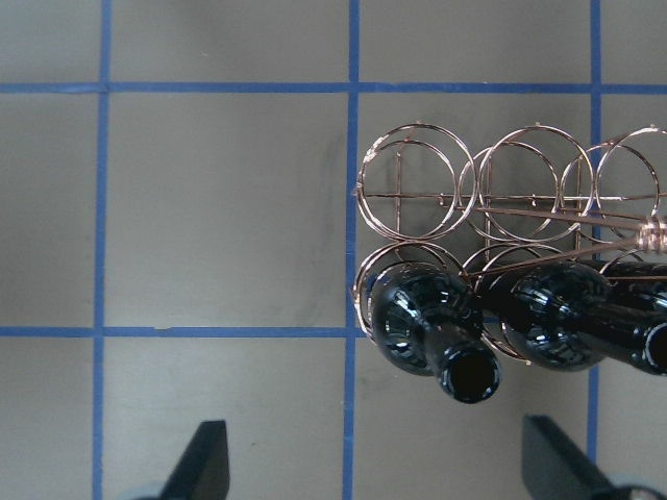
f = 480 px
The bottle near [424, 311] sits 0.14 m from the gripper's fingertips.
